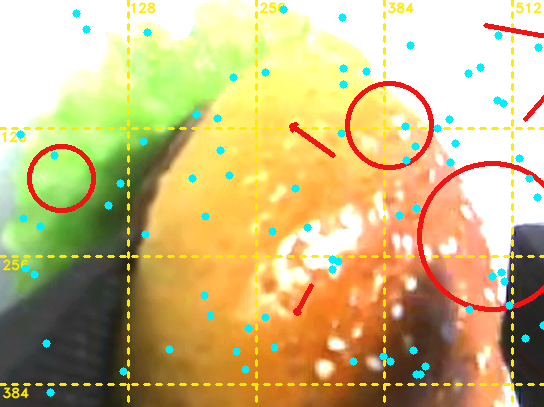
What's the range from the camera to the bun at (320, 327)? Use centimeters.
approximately 9.9cm
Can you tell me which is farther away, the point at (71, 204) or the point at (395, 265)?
the point at (71, 204)
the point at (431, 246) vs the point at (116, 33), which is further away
the point at (116, 33)
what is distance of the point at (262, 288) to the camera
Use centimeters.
approximately 9.7cm
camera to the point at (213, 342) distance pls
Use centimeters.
approximately 9.7cm
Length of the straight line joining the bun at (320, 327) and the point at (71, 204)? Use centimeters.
approximately 6.6cm
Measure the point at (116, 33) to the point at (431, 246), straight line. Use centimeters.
approximately 8.1cm
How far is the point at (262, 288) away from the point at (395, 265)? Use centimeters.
approximately 2.0cm
